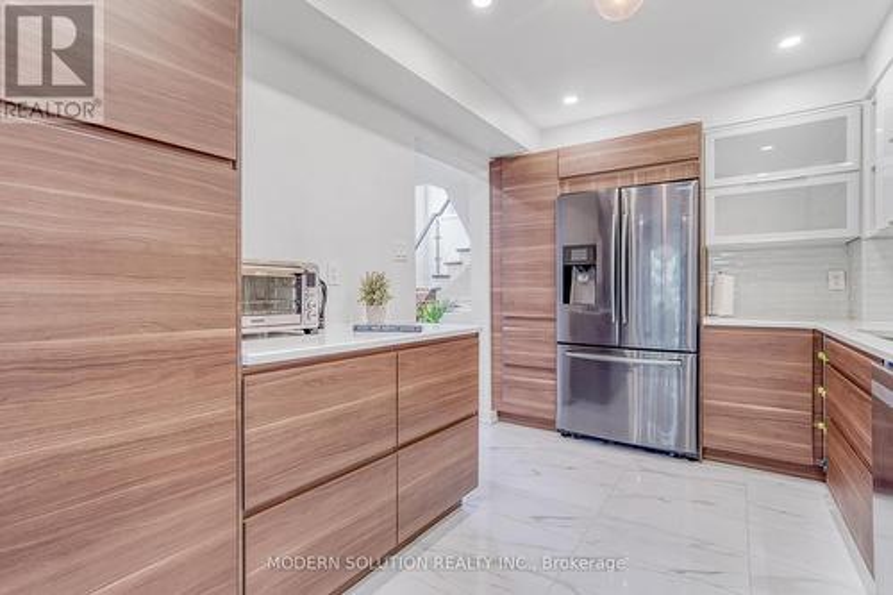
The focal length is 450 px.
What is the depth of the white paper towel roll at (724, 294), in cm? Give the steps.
Opposite edges: (723, 272), (722, 317)
Physical span ≈ 31.0 cm
Apparent span = √((723 − 722)² + (317 − 272)²) = 45 px
Distance = focal length × physical span ÷ apparent span = 450 × 31.0 ÷ 45 = 310.0 cm
